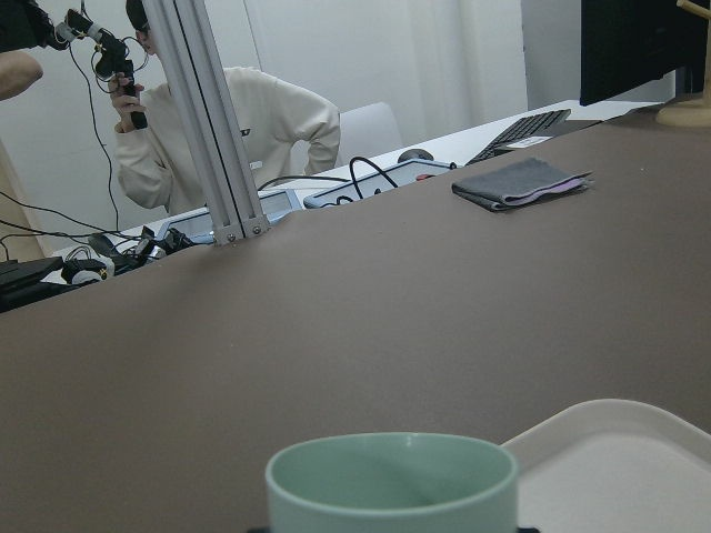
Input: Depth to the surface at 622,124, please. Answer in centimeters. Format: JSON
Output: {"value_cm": 81.4}
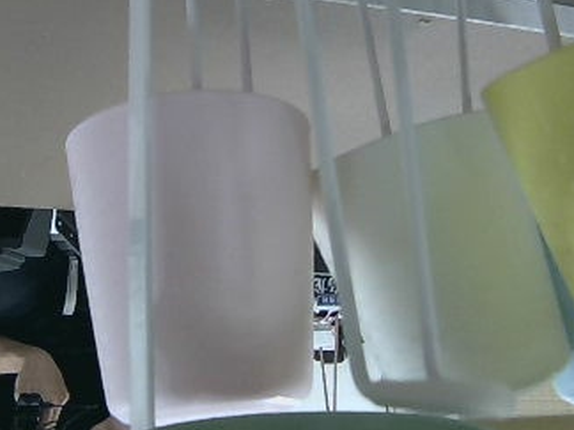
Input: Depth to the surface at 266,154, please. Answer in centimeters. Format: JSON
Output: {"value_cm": 22.2}
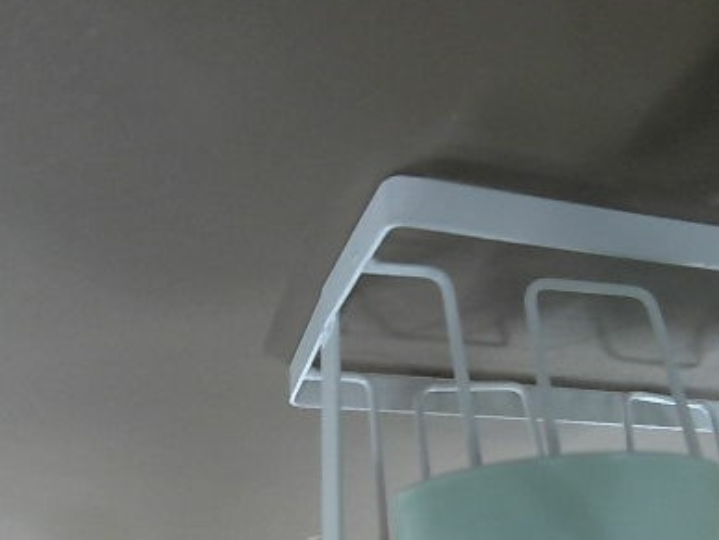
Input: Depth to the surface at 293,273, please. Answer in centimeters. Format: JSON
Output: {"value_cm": 26.4}
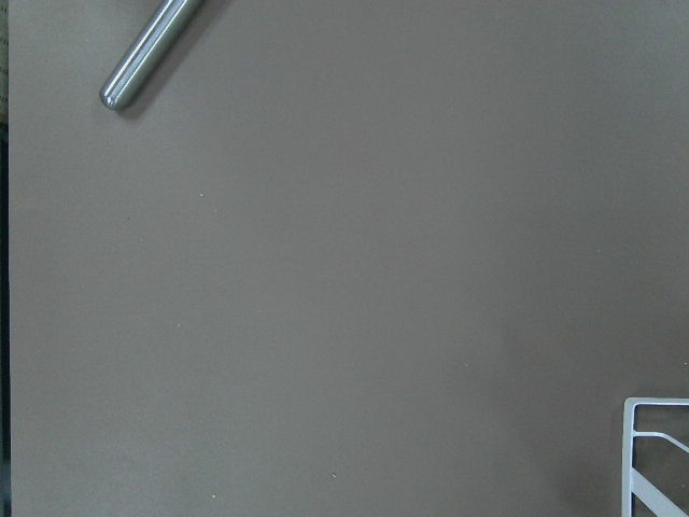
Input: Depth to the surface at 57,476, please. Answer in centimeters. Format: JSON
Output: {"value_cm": 45.2}
